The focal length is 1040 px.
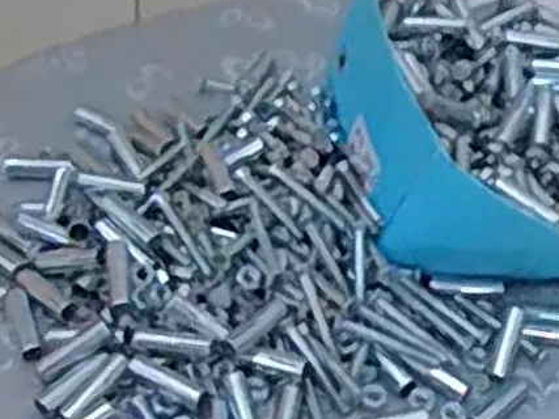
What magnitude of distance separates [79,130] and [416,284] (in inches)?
9.03

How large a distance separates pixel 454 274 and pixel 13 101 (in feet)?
0.979

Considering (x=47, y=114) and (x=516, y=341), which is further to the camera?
(x=47, y=114)

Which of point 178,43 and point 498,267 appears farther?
point 178,43

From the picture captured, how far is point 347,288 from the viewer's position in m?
0.538

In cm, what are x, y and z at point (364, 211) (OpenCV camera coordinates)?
(4.6, 0.1, 55.4)

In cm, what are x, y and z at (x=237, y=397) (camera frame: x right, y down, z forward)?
(-2.0, 9.0, 49.7)

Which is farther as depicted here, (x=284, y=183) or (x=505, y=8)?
(x=505, y=8)

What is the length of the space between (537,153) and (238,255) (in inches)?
7.41

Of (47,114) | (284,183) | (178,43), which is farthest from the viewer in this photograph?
(178,43)

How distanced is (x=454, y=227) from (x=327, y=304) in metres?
0.075

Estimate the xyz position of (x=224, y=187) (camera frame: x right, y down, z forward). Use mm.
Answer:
(-30, -12, 574)

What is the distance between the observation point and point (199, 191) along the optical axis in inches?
22.42

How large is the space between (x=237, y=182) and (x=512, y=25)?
0.794 feet

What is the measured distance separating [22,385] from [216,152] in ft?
0.582

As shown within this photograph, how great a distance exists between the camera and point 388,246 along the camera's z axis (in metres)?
0.541

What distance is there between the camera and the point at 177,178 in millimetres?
578

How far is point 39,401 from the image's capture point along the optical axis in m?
0.490

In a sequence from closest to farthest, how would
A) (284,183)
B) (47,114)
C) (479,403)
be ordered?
(479,403), (284,183), (47,114)

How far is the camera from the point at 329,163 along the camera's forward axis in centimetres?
58.0

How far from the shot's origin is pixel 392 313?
1.725ft

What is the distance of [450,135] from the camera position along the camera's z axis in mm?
569

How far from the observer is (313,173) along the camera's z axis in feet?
1.893
